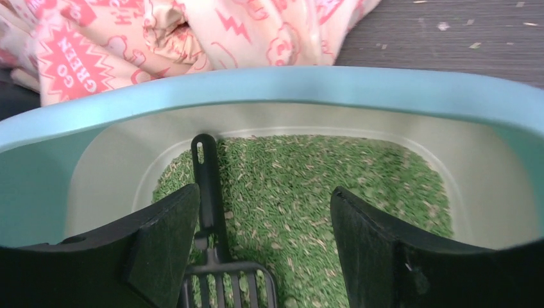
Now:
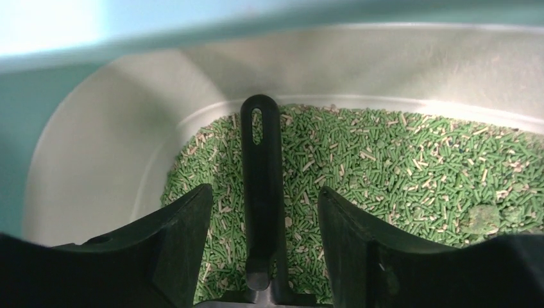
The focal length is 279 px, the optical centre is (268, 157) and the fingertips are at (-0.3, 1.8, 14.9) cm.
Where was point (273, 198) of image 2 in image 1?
[214, 196]
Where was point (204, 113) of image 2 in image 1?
[173, 149]
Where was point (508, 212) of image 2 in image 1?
[365, 191]
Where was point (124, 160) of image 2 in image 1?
[123, 181]
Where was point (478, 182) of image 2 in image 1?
[346, 174]
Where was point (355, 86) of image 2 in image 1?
[266, 123]
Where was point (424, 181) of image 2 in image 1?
[313, 177]
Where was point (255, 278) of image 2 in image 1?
[200, 243]
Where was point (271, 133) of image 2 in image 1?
[211, 156]
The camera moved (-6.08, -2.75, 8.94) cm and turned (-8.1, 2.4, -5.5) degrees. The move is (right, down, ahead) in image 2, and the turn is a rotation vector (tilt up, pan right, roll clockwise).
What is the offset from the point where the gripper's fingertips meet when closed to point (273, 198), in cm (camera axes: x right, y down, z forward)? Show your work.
Match in image 1: (214, 196)
Lens distortion: small
With the camera's turn undone = (214, 196) rotated by (8.1, -2.4, 5.5) degrees = (201, 151)
Disparity in x = 201 - 273 = -72 px
Pixels from centre = 201 - 268 = -67 px
Depth = (focal length × move right - pixels from centre × move ahead) / disparity = (279 × (-6.08) - (-67) × 8.94) / (-72) = (-1696.32 - (-598.98)) / (-72) = -1097.34 / (-72) = 15.2 cm
Right of the camera = (x - centre x) × depth / focal length = (273 - 268) × 15.2 / 279 = 0.3 cm
Down from the camera = (y - centre y) × depth / focal length = (198 - 157) × 15.2 / 279 = 2.2 cm
From the fingertips = (right, down, depth) - fingertips = (0.3, 2.2, 15.2) - (-0.3, 1.8, 14.9) = (0.6, 0.4, 0.3) cm
Between the fingers? yes
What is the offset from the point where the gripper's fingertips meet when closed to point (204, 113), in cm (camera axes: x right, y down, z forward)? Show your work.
Match in image 1: (173, 149)
Lens distortion: small
With the camera's turn undone = (173, 149) rotated by (8.1, -2.4, 5.5) degrees = (161, 99)
Disparity in x = 161 - 204 = -43 px
Pixels from centre = 161 - 268 = -107 px
Depth = (focal length × move right - pixels from centre × move ahead) / disparity = (279 × (-6.08) - (-107) × 8.94) / (-43) = (-1696.32 - (-956.58)) / (-43) = -739.74 / (-43) = 17.2 cm
Right of the camera = (x - centre x) × depth / focal length = (204 - 268) × 17.2 / 279 = -3.9 cm
Down from the camera = (y - centre y) × depth / focal length = (113 - 157) × 17.2 / 279 = -2.7 cm
From the fingertips = (right, down, depth) - fingertips = (-3.9, -2.7, 17.2) - (-0.3, 1.8, 14.9) = (-3.6, -4.5, 2.3) cm
Between the fingers? no
